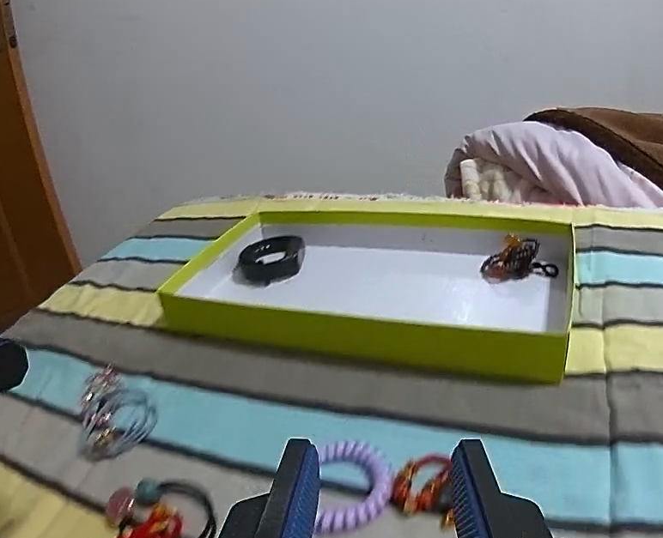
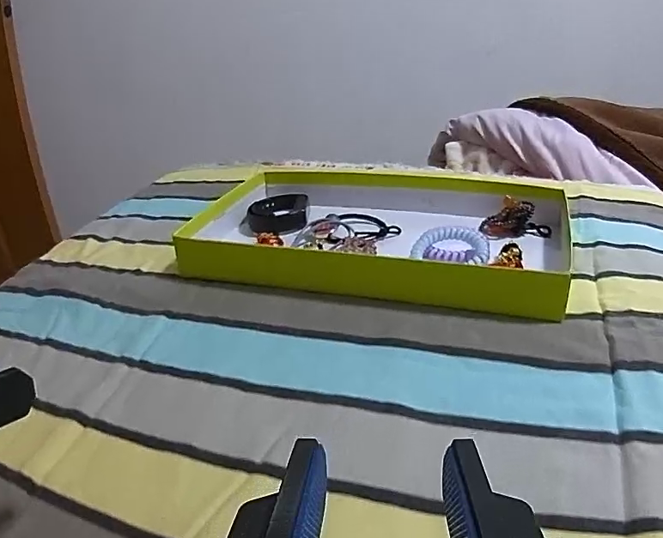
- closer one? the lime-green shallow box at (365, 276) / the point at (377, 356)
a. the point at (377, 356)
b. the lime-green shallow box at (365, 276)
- a.
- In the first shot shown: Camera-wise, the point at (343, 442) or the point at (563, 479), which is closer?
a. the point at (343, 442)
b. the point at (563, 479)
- b.
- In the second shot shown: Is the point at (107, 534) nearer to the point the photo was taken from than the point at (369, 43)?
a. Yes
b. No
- a.
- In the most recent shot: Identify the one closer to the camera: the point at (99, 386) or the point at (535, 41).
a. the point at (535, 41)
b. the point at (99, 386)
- b.
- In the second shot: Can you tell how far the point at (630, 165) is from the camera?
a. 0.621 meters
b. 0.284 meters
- a.
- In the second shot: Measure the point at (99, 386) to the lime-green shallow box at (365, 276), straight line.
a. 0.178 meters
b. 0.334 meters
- a.
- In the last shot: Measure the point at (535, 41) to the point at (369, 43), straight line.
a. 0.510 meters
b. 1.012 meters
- a.
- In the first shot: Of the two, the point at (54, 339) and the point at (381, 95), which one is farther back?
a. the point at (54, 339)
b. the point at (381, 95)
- b.
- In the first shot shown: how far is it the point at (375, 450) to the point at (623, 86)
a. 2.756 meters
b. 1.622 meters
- b.
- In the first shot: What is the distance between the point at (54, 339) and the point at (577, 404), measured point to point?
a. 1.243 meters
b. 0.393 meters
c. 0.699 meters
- b.
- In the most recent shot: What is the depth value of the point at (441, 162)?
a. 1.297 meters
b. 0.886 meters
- b.
